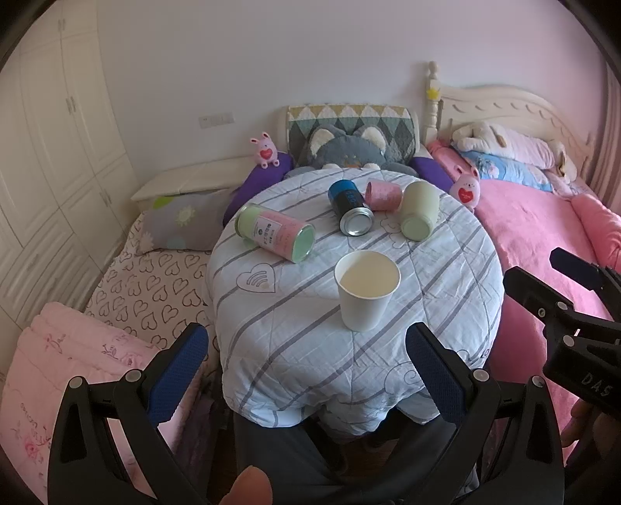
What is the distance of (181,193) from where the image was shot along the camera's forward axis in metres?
1.247

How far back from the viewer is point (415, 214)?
0.367 meters

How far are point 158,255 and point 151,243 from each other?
0.081 metres

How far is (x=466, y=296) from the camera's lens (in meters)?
0.298

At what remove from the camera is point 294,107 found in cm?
111.4

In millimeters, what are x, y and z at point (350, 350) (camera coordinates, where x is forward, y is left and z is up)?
(272, -54, -116)

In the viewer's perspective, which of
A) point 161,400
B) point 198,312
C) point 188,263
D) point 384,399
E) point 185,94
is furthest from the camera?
point 185,94

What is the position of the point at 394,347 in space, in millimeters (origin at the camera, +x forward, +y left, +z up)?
(265, -109, -113)

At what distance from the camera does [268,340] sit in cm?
29.5

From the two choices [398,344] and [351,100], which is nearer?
[398,344]

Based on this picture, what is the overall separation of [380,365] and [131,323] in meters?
1.018

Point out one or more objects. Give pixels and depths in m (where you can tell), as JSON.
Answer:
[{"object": "grey plush cat", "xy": [349, 150], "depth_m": 0.989}, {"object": "pale green cup", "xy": [417, 210], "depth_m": 0.369}, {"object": "white paper cup", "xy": [367, 293]}, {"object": "small pink cup", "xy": [382, 195], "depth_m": 0.436}, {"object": "pink bed", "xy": [543, 233]}, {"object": "round counter", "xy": [295, 342], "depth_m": 0.288}]

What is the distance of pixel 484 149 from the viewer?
0.875 meters

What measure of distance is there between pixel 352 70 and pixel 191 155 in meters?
1.203

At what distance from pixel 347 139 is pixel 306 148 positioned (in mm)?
219

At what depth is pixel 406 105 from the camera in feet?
3.488

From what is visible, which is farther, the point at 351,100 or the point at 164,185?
the point at 164,185

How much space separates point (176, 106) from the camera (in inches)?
47.08
